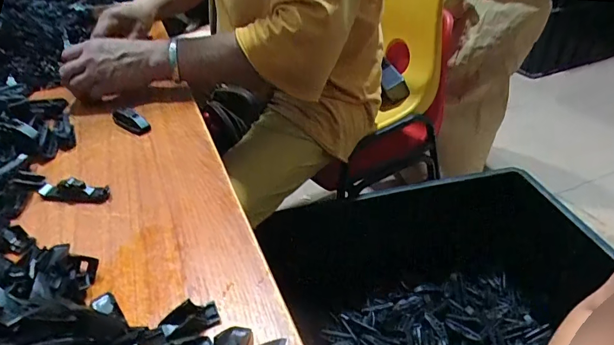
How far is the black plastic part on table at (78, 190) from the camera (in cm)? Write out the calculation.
Opposite edges: (37, 190), (110, 192)
Real size ~ 7.6 cm
Size in pixels = sqrt((110 - 37)**2 + (192 - 190)**2) = 73 px
Focal length ~ 410 px
Depth = focal length * real size / size in pixels = 410 * 7.6 / 73 = 42.7 cm
